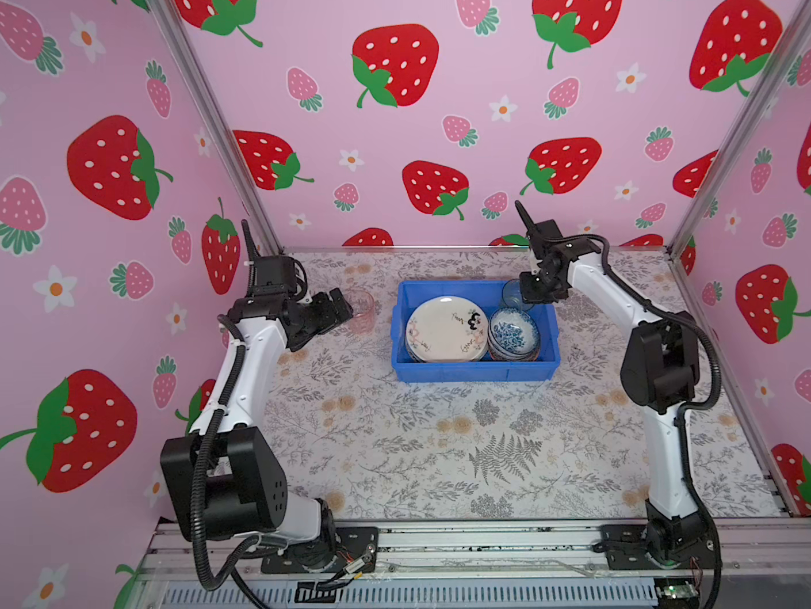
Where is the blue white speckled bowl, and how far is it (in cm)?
(512, 334), 95.7 cm
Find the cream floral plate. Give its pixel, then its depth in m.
(440, 329), 1.022 m
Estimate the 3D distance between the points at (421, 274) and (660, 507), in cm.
77.2
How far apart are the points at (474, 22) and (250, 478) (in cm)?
85.7
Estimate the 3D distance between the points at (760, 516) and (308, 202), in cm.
123.3
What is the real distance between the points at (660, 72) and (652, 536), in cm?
89.8
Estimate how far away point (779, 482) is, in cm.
87.8
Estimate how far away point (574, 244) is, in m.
0.750
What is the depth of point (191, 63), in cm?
84.2
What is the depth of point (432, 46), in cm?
85.3
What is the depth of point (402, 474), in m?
0.842
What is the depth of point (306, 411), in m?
0.931
